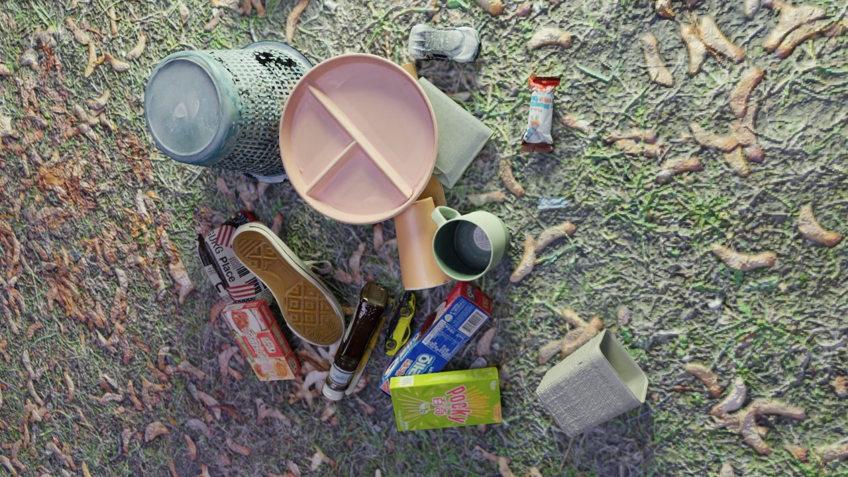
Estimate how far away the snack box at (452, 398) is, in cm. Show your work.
Edges: (392, 405), (499, 394)
Real size ≈ 15.7 cm
Apparent size = sqrt((499 - 392)^2 + (405 - 394)^2) = 108 px
Focal length ≈ 610 px
Depth = focal length * real size / apparent size = 610 * 15.7 / 108 = 88.7 cm
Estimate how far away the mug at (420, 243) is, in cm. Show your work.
Edges: (412, 204), (431, 288)
Real size ≈ 12.4 cm
Apparent size = sqrt((431 - 412)^2 + (288 - 204)^2) = 86 px
Depth = focal length * real size / apparent size = 610 * 12.4 / 86 = 88.0 cm
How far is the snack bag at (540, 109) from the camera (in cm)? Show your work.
Edges: (544, 77), (536, 152)
Real size ≈ 10.1 cm
Apparent size = sqrt((544 - 536)^2 + (152 - 77)^2) = 75 px
Depth = focal length * real size / apparent size = 610 * 10.1 / 75 = 82.1 cm
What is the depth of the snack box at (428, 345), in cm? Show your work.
Edges: (481, 291), (388, 395)
Real size ≈ 20.7 cm
Apparent size = sqrt((481 - 388)^2 + (395 - 291)^2) = 140 px
Depth = focal length * real size / apparent size = 610 * 20.7 / 140 = 90.2 cm
